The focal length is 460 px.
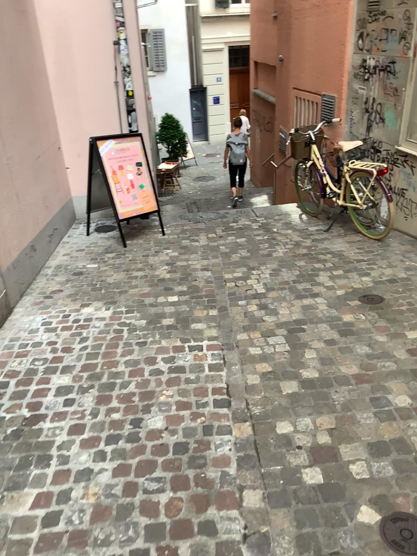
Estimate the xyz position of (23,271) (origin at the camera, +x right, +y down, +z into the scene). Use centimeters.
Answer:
(-151, 0, 379)

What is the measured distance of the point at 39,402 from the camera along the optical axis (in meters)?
2.48

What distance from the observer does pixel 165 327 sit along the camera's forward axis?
320cm

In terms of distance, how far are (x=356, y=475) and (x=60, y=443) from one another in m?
1.33

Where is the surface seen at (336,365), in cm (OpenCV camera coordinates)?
(74, 53, 265)

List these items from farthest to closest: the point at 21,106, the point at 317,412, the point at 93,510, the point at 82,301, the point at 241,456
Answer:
1. the point at 21,106
2. the point at 82,301
3. the point at 317,412
4. the point at 241,456
5. the point at 93,510

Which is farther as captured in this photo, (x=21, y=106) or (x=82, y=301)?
(x=21, y=106)

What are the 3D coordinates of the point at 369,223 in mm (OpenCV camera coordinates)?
(1615, -482, 4613)

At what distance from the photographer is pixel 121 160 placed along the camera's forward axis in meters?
4.89

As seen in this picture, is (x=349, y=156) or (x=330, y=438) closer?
(x=330, y=438)

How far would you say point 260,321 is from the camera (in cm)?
322

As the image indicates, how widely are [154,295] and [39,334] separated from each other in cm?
93

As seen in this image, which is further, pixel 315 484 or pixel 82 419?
pixel 82 419

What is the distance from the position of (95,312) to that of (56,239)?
1.74 m

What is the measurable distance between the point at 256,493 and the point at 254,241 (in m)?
3.28

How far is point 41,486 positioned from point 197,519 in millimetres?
694

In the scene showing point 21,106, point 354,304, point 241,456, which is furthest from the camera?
point 21,106

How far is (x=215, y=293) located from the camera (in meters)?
3.70

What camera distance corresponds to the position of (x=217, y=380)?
2.62m

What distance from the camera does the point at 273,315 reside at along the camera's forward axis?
3293mm

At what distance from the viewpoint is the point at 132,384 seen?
8.55ft

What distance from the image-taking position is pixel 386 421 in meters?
2.17

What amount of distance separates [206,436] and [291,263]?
2336mm
